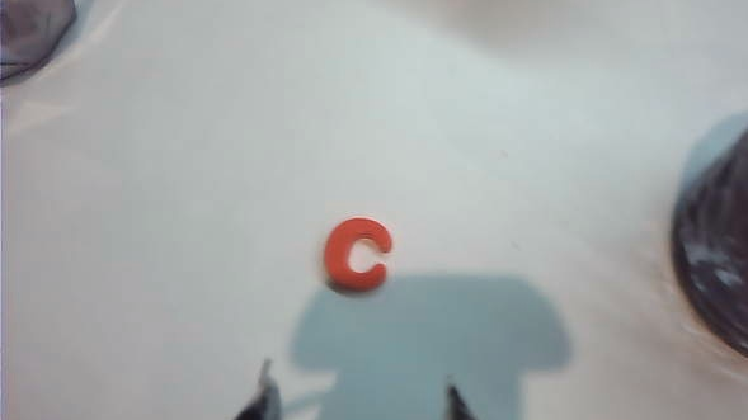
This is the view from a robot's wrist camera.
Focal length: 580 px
the dark holder seen at (743, 220) lateral position vs fingertips:
9 centimeters right
the dark holder seen at (743, 220) camera range:
15 centimeters
